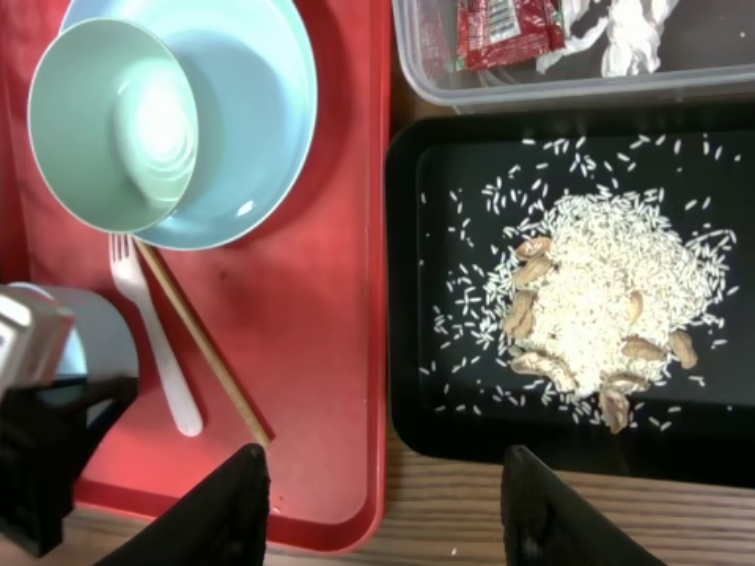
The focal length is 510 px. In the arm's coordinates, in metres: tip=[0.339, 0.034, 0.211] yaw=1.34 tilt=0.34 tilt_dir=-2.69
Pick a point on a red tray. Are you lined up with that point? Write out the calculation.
Red tray: pixel (285, 290)
Where the gripper would land: (465, 282)
Error right in the picture ≈ -0.117 m
Error up in the picture ≈ -0.010 m
Picture right, in the arm's axes = (cos(yaw), sin(yaw)) = (cos(1.34), sin(1.34)) = (0.229, 0.973)
Picture up, in the arm's axes = (-sin(yaw), cos(yaw)) = (-0.973, 0.229)
Move = error right * picture right + error up * picture up = -0.117 * (0.229, 0.973) + (-0.010) * (-0.973, 0.229) = (-0.017, -0.116) m
New position = tip + move = (0.339, 0.034) + (-0.017, -0.116) = (0.322, -0.082) m
Distance to move = sqrt((-0.017)^2 + (-0.116)^2) = 0.117 m
Lined up (within 0.02 m)? 0.117 >= 0.02, so no
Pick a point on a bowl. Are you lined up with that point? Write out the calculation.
Bowl: pixel (114, 124)
Where the gripper would land: (465, 282)
Error right in the picture ≈ -0.237 m
Error up in the picture ≈ 0.097 m
Picture right, in the arm's axes = (cos(yaw), sin(yaw)) = (cos(1.34), sin(1.34)) = (0.229, 0.973)
Picture up, in the arm's axes = (-sin(yaw), cos(yaw)) = (-0.973, 0.229)
Move = error right * picture right + error up * picture up = -0.237 * (0.229, 0.973) + 0.097 * (-0.973, 0.229) = (-0.149, -0.208) m
New position = tip + move = (0.339, 0.034) + (-0.149, -0.208) = (0.190, -0.174) m
Distance to move = sqrt((-0.149)^2 + (-0.208)^2) = 0.256 m
Lined up (within 0.02 m)? 0.256 >= 0.02, so no
